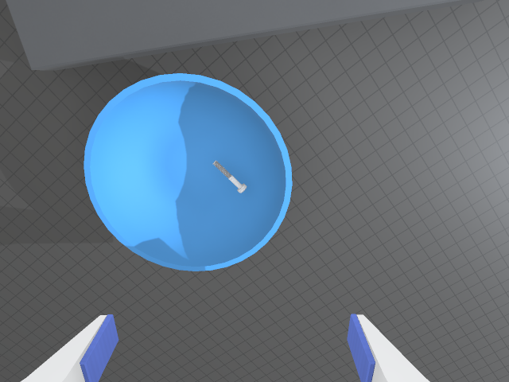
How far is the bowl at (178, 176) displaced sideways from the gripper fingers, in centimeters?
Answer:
Probably 3.5 cm to the left.
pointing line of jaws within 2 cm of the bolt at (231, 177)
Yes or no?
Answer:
No
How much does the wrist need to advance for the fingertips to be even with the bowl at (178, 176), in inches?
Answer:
About 2.8 in along the axis.
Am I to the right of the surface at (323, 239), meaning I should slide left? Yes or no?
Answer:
No
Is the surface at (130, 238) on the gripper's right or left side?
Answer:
Left, judging by the image.
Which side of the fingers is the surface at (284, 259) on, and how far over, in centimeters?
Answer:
Just about 2.9 cm to the right.
